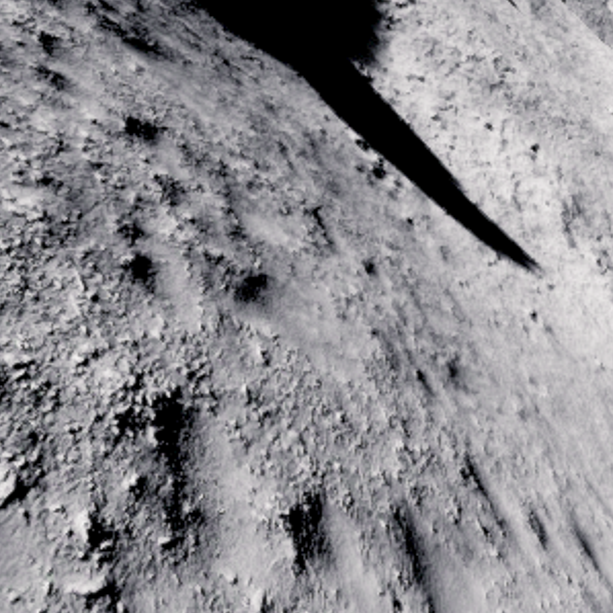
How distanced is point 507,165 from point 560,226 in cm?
332

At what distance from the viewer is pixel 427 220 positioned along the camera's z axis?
15.6 m

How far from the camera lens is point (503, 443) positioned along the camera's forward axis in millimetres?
8290

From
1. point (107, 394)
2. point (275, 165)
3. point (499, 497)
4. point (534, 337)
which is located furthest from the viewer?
point (534, 337)

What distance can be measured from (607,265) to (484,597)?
23166 millimetres

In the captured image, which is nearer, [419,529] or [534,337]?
[419,529]

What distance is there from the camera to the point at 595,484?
33.1ft

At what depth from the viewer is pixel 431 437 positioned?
656cm

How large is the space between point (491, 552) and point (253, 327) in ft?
9.46

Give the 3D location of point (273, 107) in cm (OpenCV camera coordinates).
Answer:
(-57, -369, 1223)

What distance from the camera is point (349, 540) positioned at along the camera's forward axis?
4156mm

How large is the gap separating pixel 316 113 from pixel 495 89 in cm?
2081

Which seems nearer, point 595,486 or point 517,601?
point 517,601

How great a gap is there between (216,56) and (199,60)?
1.17m

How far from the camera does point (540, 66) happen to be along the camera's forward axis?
156 ft

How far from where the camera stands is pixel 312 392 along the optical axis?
5.23 metres

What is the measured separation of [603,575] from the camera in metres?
7.41

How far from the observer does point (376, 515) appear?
4.63 metres

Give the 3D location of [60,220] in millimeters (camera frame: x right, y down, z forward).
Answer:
(-1530, -542, 4228)

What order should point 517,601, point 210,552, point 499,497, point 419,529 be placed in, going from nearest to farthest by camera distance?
point 210,552 → point 419,529 → point 517,601 → point 499,497

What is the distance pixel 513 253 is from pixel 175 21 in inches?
494

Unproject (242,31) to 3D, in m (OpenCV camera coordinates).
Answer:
(-1.36, -6.06, 14.58)

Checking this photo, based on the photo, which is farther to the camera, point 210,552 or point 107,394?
point 107,394
